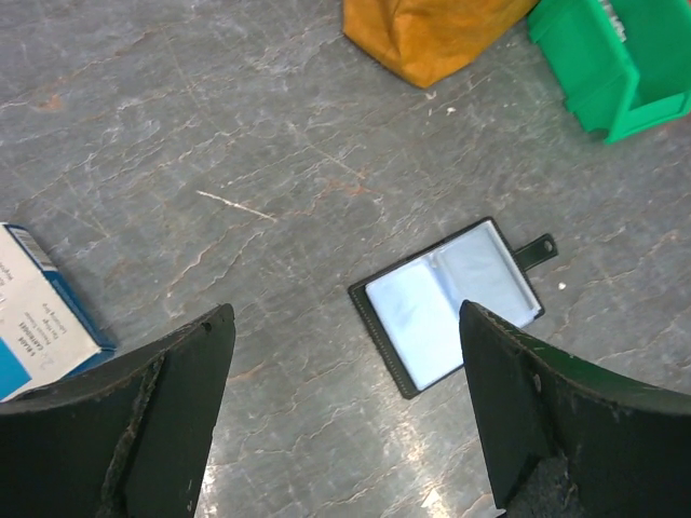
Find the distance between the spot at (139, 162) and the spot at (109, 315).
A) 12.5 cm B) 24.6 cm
A
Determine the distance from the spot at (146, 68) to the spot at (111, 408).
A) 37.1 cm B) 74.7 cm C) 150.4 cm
A
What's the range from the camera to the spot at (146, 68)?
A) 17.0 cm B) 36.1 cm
B
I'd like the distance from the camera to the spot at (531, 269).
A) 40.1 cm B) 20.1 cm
A
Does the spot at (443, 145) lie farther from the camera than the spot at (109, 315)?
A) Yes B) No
A
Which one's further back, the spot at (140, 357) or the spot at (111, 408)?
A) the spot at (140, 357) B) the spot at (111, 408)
A
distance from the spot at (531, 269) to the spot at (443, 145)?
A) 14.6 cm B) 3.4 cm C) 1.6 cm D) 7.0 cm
A
